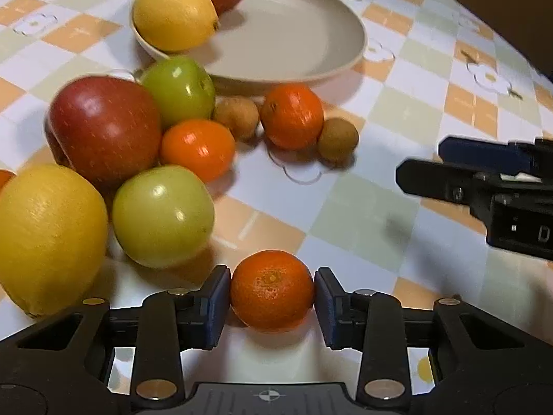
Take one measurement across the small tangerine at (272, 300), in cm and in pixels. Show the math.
True size ~ 3.2 cm
Endpoints: (272, 249), (272, 332)
Apparent size = 332 - 249 = 83 px
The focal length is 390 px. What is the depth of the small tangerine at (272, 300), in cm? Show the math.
Depth = focal length * true size / apparent size = 390 * 3.2 / 83 = 15.0 cm
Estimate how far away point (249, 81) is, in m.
0.24
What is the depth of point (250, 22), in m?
0.32
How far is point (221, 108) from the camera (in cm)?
22.6
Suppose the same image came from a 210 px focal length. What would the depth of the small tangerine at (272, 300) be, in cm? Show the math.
Depth = focal length * true size / apparent size = 210 * 3.2 / 83 = 8.1 cm
